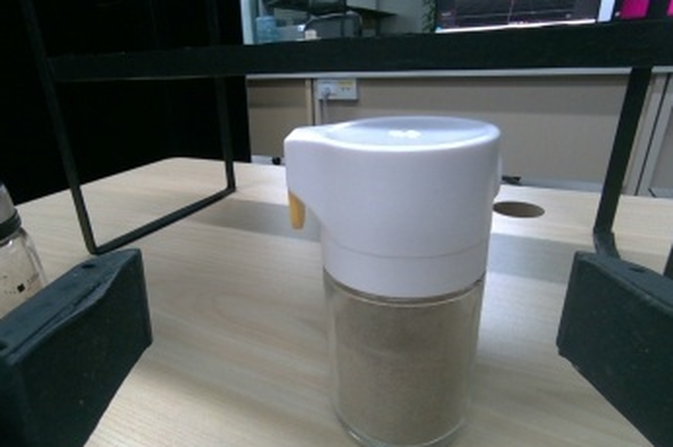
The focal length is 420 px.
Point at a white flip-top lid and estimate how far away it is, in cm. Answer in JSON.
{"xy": [393, 175], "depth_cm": 11.8}
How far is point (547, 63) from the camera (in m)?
0.168
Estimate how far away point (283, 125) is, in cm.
183.2
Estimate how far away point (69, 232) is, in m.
0.412
